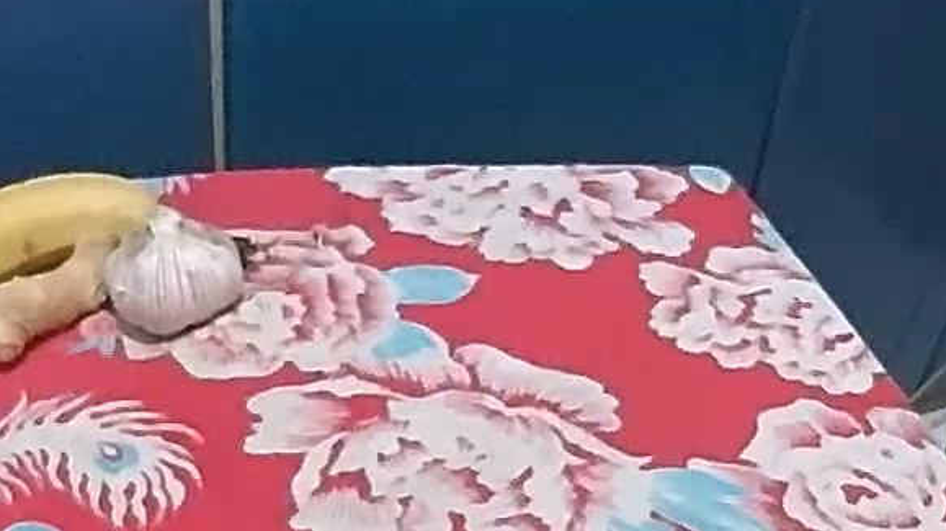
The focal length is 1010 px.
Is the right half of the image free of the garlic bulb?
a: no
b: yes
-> b
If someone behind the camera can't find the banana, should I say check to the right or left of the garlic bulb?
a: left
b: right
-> a
